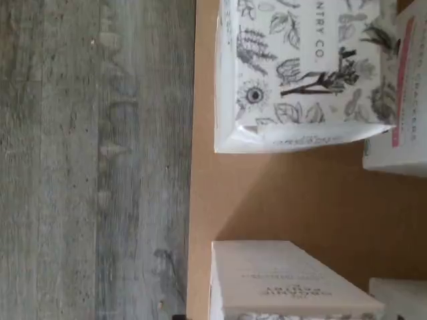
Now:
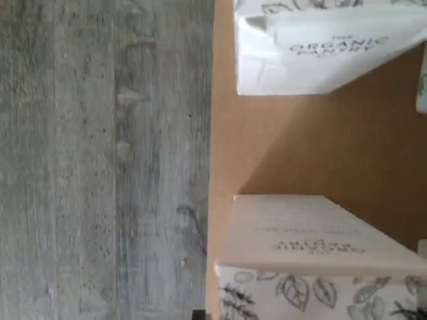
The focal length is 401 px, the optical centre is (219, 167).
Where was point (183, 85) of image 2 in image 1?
[161, 140]
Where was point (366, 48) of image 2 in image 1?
[326, 141]
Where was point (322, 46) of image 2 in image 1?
[295, 141]
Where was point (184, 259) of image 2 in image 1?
[161, 300]
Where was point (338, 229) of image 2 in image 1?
[308, 274]
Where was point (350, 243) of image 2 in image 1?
[320, 287]
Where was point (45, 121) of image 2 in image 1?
[29, 171]
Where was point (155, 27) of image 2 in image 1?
[137, 88]
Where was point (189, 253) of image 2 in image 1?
[166, 295]
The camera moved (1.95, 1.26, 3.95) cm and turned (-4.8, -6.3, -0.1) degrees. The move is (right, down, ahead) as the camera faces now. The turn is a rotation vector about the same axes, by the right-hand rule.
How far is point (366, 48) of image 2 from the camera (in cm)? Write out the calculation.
Same point in image 1: (326, 141)
Lens distortion: small
Corrected for the turn = (326, 141) rotated by (4.8, 6.3, 0.1) degrees = (376, 106)
Shift in y = 106 - 48 = 58 px
Pixels from centre = 106 - 167 = -61 px
Depth = (focal length * move down - pixels from centre * move ahead) / shift = (401 * 1.26 - (-61) * 3.95) / 58 = (505.26 - (-240.95)) / 58 = 746.21 / 58 = 12.9 cm
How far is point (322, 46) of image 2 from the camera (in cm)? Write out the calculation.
Same point in image 1: (295, 141)
Lens distortion: small
Corrected for the turn = (295, 141) rotated by (4.8, 6.3, 0.1) degrees = (343, 106)
Shift in y = 106 - 46 = 60 px
Pixels from centre = 106 - 167 = -61 px
Depth = (focal length * move down - pixels from centre * move ahead) / shift = (401 * 1.26 - (-61) * 3.95) / 60 = (505.26 - (-240.95)) / 60 = 746.21 / 60 = 12.4 cm
